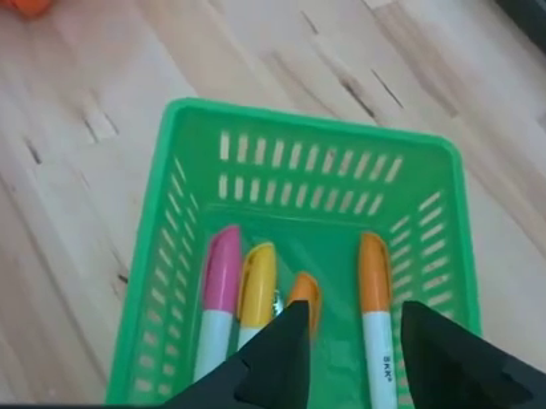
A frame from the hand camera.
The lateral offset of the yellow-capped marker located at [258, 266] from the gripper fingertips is 3.4 centimeters left.
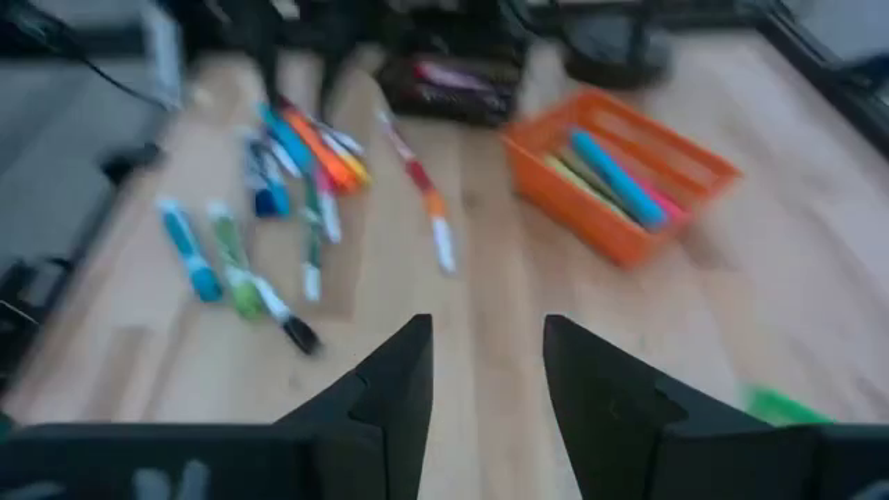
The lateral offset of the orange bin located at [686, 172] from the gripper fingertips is 18.7 centimeters right.
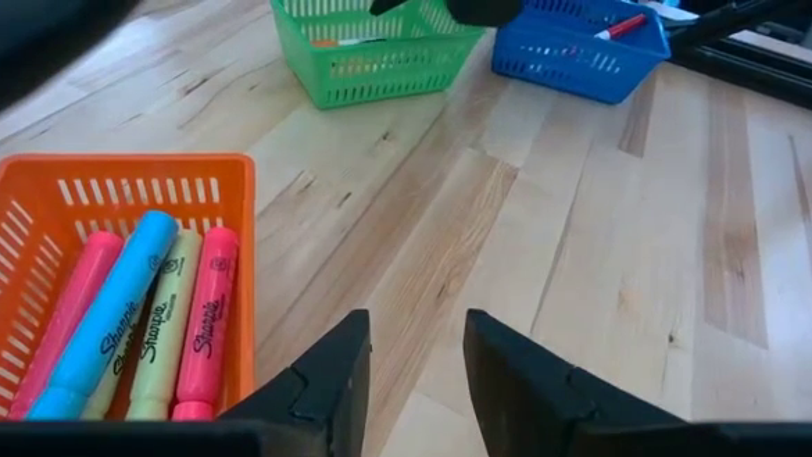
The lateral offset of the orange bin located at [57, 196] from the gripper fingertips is 16.7 centimeters left.
